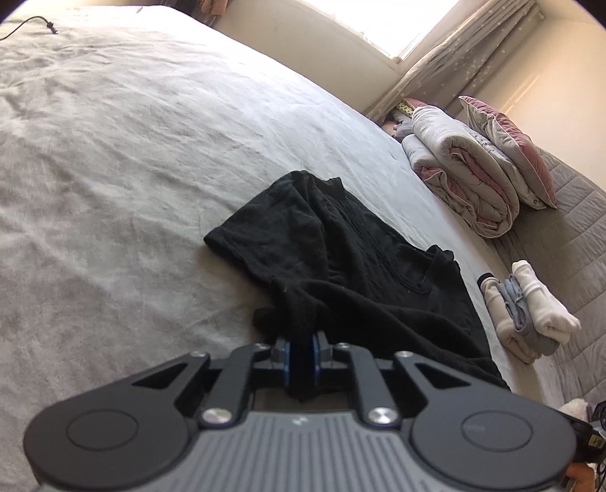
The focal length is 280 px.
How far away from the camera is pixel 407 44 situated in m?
1.752

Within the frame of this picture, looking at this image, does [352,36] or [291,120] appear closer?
[291,120]

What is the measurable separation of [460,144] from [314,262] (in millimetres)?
934

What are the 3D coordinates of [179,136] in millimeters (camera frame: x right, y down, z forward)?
(-121, -132, 247)

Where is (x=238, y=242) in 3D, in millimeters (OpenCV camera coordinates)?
(-42, -17, 195)

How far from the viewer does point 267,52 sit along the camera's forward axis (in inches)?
72.51

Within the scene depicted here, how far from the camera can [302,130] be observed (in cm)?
48.7

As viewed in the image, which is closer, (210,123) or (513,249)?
(210,123)

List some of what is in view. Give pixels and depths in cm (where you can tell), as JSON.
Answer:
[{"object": "pink pillow", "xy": [511, 147], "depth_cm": 80.4}, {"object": "black T-shirt", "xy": [363, 288]}, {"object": "rolled quilt", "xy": [462, 182], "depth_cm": 91.9}, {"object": "grey bed", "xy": [125, 158], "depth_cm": 18.4}]

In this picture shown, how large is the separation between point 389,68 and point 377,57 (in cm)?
13.9

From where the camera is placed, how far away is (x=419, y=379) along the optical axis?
0.075 m

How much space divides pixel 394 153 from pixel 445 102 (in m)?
1.658

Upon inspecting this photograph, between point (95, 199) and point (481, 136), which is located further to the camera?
point (481, 136)

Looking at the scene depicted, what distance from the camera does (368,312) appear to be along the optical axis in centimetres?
17.9

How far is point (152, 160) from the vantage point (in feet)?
0.663

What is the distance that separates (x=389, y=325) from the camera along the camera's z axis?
18.2 centimetres

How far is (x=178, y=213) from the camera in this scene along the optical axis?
0.185 m

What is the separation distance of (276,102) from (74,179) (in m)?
0.491
